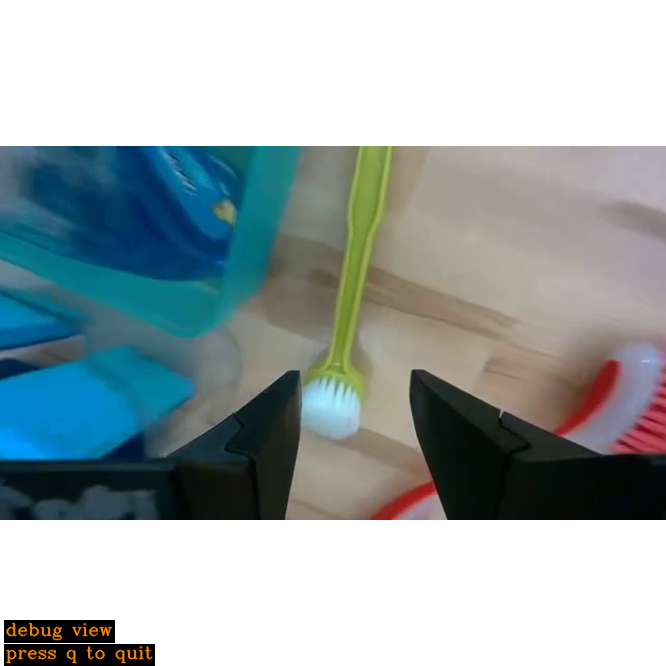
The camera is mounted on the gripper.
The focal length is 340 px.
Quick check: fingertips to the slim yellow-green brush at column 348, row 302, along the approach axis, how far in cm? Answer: Around 9.0 cm.
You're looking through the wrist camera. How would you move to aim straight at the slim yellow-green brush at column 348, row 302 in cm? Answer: Left 0.1 cm / up 0.3 cm.
